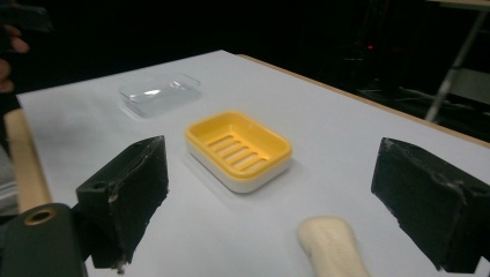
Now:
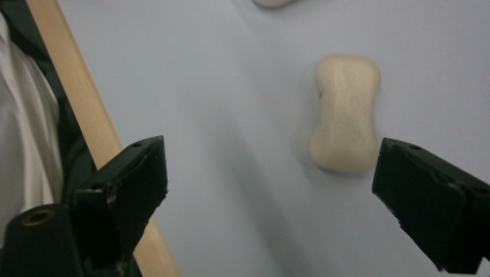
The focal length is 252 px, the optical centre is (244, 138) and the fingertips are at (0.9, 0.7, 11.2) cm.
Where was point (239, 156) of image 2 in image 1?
out of view
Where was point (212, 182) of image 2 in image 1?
out of view
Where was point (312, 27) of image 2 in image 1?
[284, 201]
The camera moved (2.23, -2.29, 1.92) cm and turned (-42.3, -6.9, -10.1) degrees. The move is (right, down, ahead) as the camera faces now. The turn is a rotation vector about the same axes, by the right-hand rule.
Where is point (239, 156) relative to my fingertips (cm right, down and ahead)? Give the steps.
In image 1: out of view, so can't triangulate
Depth by eye ≈ 20.5 cm
Right of the camera = (x - centre x) * depth / focal length = (239 - 244) * 20.5 / 252 = -0.4 cm
Down from the camera = (y - centre y) * depth / focal length = (156 - 138) * 20.5 / 252 = 1.5 cm
From the fingertips = (right, down, depth) - fingertips = (-0.4, 1.5, 20.5) - (0.9, 0.7, 11.2) = (-1.3, 0.8, 9.3) cm
Between the fingers? no
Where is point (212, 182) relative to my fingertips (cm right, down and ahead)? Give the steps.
In image 1: out of view, so can't triangulate
Depth by eye ≈ 20.1 cm
Right of the camera = (x - centre x) * depth / focal length = (212 - 244) * 20.1 / 252 = -2.6 cm
Down from the camera = (y - centre y) * depth / focal length = (182 - 138) * 20.1 / 252 = 3.5 cm
From the fingertips = (right, down, depth) - fingertips = (-2.6, 3.5, 20.1) - (0.9, 0.7, 11.2) = (-3.5, 2.8, 8.9) cm
Between the fingers? no
